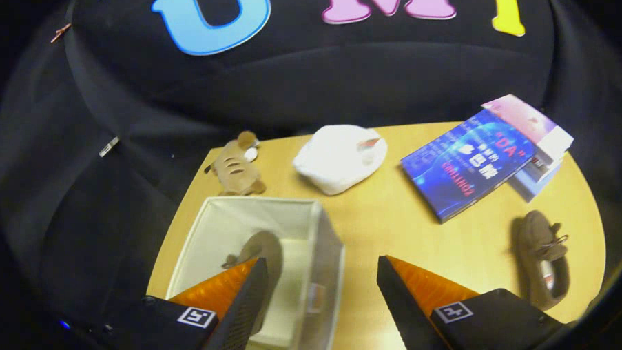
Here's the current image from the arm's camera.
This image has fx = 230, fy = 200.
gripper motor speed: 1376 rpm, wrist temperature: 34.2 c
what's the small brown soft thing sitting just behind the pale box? a stuffed animal toy
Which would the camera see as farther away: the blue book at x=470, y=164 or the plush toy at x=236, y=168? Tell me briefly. The plush toy.
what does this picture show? a robot gripper over a wooden table holding shoes, an open box, a soft toy and a few other items, with a dark cloth backdrop.
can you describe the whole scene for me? a gripper with orange fingers is reaching over a light wood table with a rounded edge. on it there's a pale open box with a brown shoe inside, a brown stuffed toy, a white cap-like item, a blue book or box, a pinkish box and another brown shoe. behind the table is dark fabric with some colorful letters on it.
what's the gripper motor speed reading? the gripper motor speed is 1376 rpm.
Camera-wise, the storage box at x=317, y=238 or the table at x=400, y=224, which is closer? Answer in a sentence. The storage box is the nearer one.
